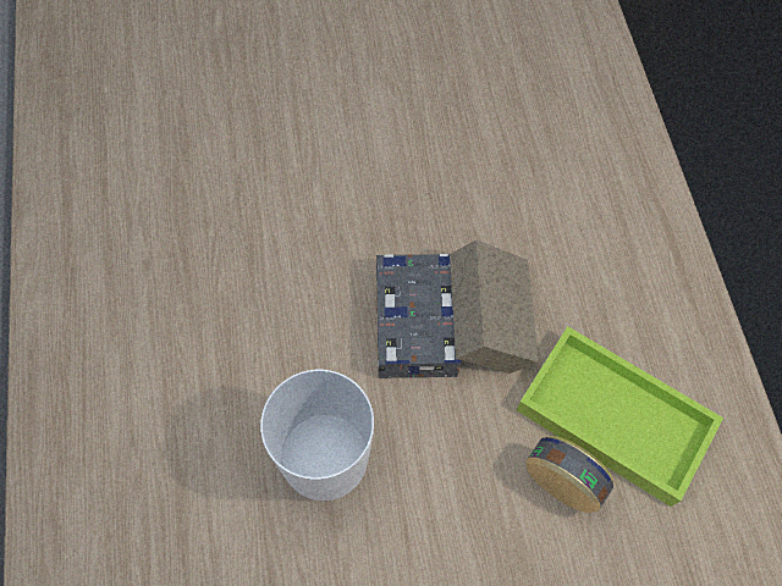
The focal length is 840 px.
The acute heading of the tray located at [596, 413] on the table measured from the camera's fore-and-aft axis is 59 degrees.
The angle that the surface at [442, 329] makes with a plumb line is 90 degrees.
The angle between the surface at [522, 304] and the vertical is 53 degrees.
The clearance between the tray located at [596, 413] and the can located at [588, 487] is 2.4 cm.
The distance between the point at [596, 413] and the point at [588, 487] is 12.6 cm.
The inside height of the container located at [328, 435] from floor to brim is 12.3 cm.
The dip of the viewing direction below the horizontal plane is 65 degrees.
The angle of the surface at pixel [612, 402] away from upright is 90 degrees.
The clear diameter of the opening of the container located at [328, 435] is 10.1 cm.
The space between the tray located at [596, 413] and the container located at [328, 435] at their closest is 16.6 cm.
